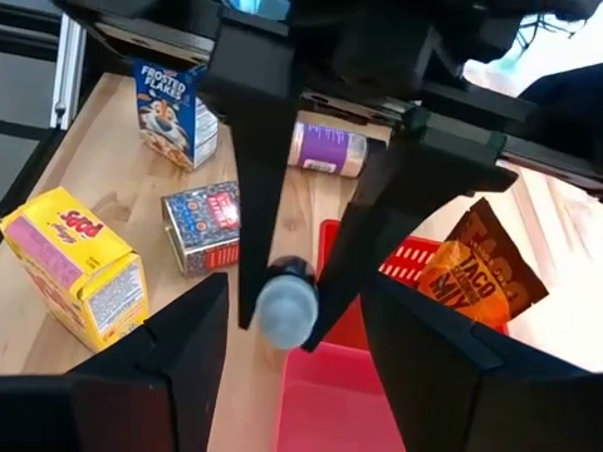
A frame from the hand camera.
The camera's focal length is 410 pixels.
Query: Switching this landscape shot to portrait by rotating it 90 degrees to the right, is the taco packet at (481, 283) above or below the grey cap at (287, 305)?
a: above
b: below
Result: b
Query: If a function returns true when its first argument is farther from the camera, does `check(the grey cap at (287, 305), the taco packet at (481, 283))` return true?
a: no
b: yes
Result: a
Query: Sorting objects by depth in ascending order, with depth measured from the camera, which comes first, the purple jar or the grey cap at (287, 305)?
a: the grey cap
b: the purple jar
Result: a
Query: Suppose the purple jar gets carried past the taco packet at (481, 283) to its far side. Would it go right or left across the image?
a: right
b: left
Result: a
